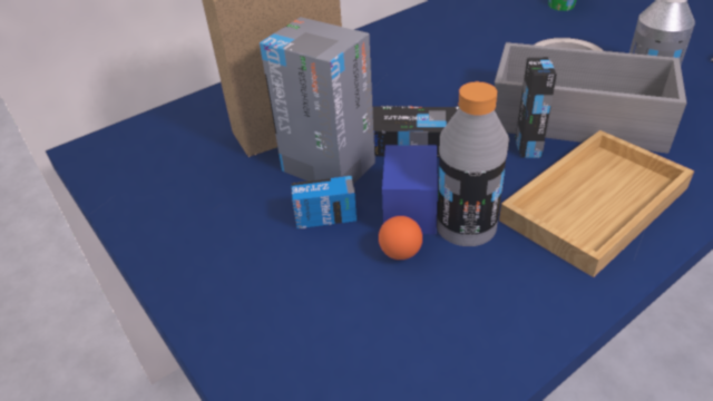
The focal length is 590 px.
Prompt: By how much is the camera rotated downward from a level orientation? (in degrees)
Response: 41°.

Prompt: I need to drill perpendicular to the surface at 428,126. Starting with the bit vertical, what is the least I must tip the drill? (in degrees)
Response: 3°.

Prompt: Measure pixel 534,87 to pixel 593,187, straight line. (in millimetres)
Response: 118 millimetres.

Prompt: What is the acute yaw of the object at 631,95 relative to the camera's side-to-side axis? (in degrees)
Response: 18°.

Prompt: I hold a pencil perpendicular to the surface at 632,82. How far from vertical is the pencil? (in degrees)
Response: 90°.

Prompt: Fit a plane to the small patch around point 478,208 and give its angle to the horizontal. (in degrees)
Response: 90°.

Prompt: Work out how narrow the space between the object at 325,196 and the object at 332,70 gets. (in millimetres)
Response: 17 millimetres.

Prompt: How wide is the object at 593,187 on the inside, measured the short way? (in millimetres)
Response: 90 millimetres.

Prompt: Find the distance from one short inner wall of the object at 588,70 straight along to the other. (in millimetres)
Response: 181 millimetres.

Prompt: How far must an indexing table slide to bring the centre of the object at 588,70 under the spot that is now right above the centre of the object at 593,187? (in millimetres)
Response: 155 millimetres.

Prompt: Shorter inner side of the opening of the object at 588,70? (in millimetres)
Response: 85 millimetres.

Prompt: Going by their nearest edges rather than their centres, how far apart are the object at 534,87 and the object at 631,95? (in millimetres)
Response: 5 millimetres.

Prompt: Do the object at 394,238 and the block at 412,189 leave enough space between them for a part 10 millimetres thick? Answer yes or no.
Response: No.

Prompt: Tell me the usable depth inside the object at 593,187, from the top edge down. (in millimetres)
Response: 16 millimetres.

